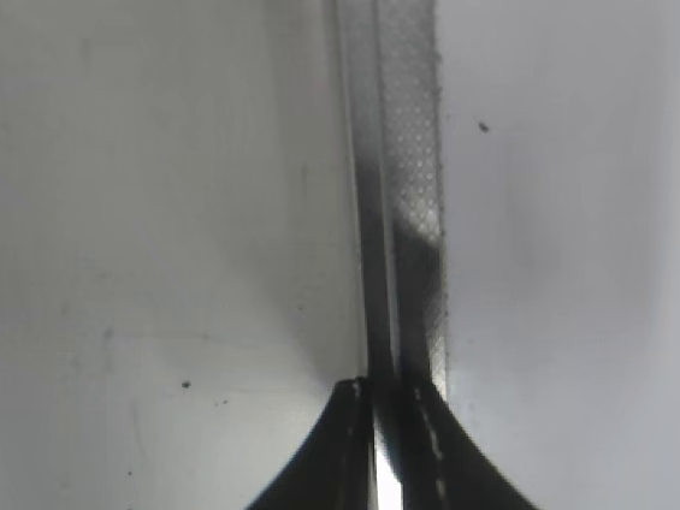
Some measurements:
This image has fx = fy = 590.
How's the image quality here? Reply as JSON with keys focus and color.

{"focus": "soft, blurry", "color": "muted, mostly grey"}

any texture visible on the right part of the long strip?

Yes, it has a fine dotted or mesh-like texture.

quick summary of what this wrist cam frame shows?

A blurry close-up of a pale, speckled surface split by a grey strip running top to bottom, with dark gripper tips at the bottom edge.

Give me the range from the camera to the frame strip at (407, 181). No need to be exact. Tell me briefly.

I'd say 103 millimeters.

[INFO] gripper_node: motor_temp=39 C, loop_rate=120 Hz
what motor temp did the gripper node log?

39 C

